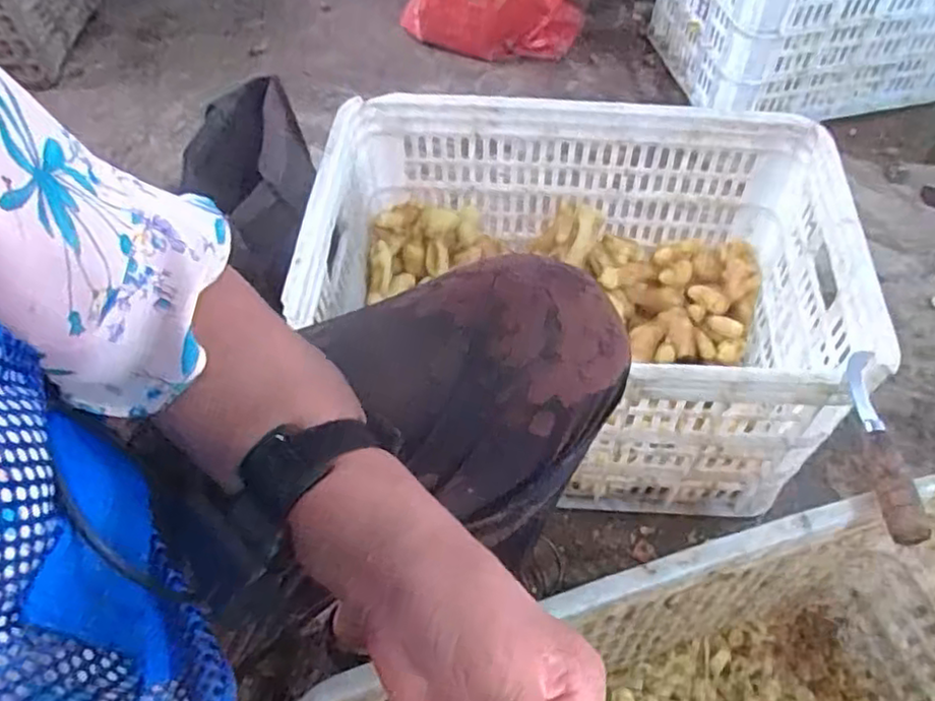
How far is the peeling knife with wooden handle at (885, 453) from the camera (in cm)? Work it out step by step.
Edge pixels: (850, 357), (915, 546)
Real span ≈ 15.5 cm
Apparent span = √((915 − 850)² + (546 − 357)²) = 200 px
Focal length ≈ 680 px
Distance = focal length × real span / apparent span = 680 × 15.5 / 200 = 52.7 cm
